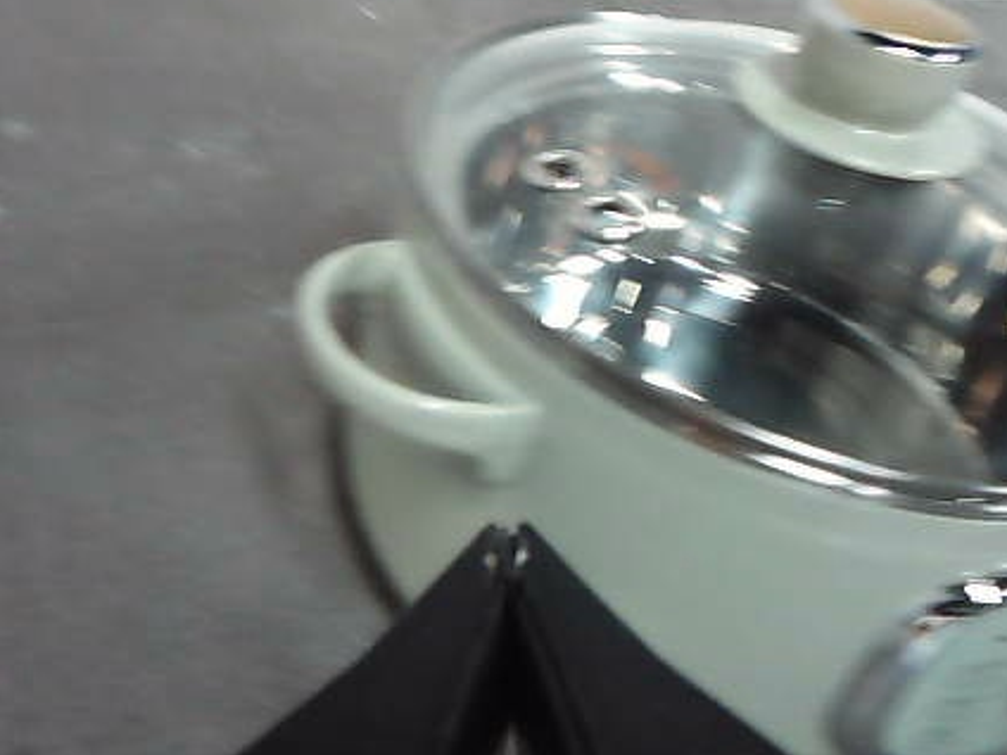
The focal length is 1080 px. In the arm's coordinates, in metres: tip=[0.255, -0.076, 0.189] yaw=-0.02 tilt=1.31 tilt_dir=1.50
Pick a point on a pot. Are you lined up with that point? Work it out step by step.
Pot: at (898, 530)
Where the gripper would land if lowered straight down: below the picture
Gap right in the picture ≈ 0.093 m
Gap up in the picture ≈ 0.069 m
Picture right, in the arm's axes = (cos(yaw), sin(yaw)) = (cos(-0.02), sin(-0.02)) = (1.000, -0.020)
Picture up, in the arm's axes = (-sin(yaw), cos(yaw)) = (0.020, 1.000)
Move = gap right · picture right + gap up · picture up = 0.093 · (1.000, -0.020) + 0.069 · (0.020, 1.000) = (0.094, 0.067) m
New position = tip + move = (0.255, -0.076) + (0.094, 0.067) = (0.349, -0.009) m
Length of the move = √(0.094² + 0.067²) = 0.115 m
Lined up (within 0.02 m)? 0.115 ≥ 0.02, so no
